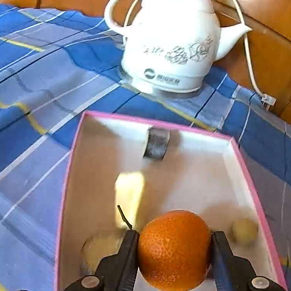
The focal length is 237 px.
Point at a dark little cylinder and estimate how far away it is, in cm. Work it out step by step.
Pixel: (158, 143)
Endpoints: (154, 160), (160, 128)
Size in pixels = √((160 - 154)² + (160 - 128)²) = 33 px
Actual size ≈ 3.5 cm
Depth = focal length · actual size / size in pixels = 237 · 3.5 / 33 = 25.1 cm
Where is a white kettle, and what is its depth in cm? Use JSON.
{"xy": [176, 45], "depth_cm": 29.8}
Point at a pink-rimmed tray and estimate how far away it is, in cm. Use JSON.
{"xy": [244, 174], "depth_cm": 26.2}
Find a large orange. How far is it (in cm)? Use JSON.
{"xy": [174, 251], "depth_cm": 9.5}
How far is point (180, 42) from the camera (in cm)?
29.6
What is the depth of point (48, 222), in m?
0.179
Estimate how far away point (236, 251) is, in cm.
22.2
